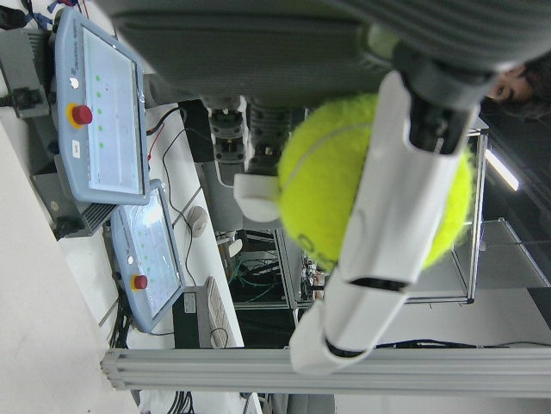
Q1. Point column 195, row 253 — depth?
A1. In this image, the depth of point column 195, row 253 is roughly 47.7 inches.

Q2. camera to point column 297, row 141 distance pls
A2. The scene depth at point column 297, row 141 is 4.6 inches.

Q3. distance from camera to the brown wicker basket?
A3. I don't see the brown wicker basket anywhere in the frame.

